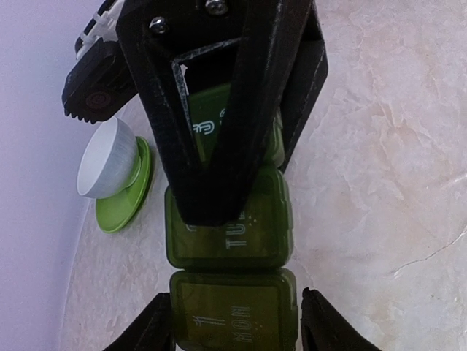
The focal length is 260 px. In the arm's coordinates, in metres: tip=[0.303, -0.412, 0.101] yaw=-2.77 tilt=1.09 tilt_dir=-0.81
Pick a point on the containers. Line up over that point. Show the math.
Containers: pixel (230, 241)
Going straight down, the gripper lands at: (237, 303)
Gap right in the picture ≈ 0.020 m, ignoring height (the point only appears left of the landing spot because of the viewpoint)
Gap up in the picture ≈ 0.017 m
Picture right, in the arm's axes = (cos(yaw), sin(yaw)) = (cos(-2.77), sin(-2.77)) = (-0.932, -0.363)
Picture up, in the arm's axes = (-sin(yaw), cos(yaw)) = (0.363, -0.932)
Move = gap right × picture right + gap up × picture up = 0.020 × (-0.932, -0.363) + 0.017 × (0.363, -0.932) = (-0.012, -0.023) m
Goal = tip + move = (0.303, -0.412) + (-0.012, -0.023) = (0.291, -0.435) m
Length of the move = √((-0.012)² + (-0.023)²) = 0.026 m
Lined up before the move (within 0.02 m)? 0.026 ≥ 0.02, so no
